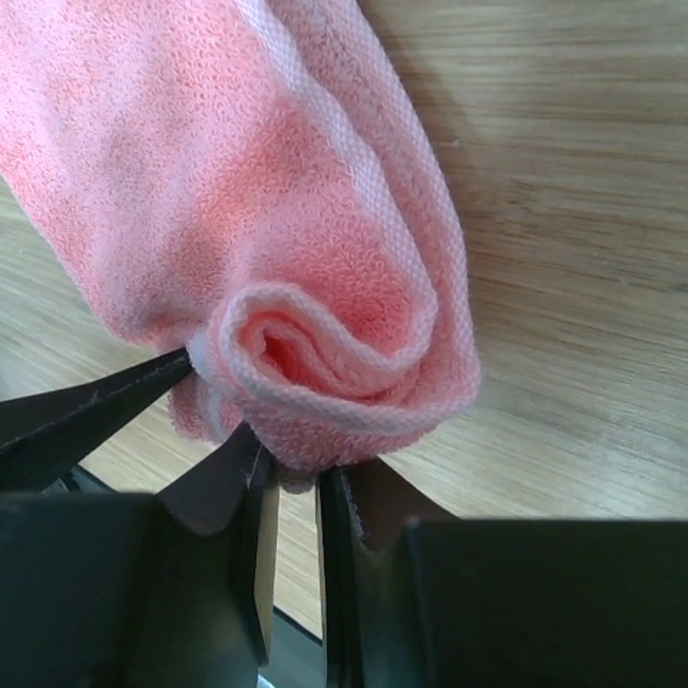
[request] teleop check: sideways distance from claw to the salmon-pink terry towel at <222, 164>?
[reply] 17mm to the left to line up with the salmon-pink terry towel at <222, 164>.
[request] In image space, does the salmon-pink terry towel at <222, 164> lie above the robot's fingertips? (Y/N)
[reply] Y.
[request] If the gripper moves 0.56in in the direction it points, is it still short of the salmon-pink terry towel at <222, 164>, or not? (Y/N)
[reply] Y
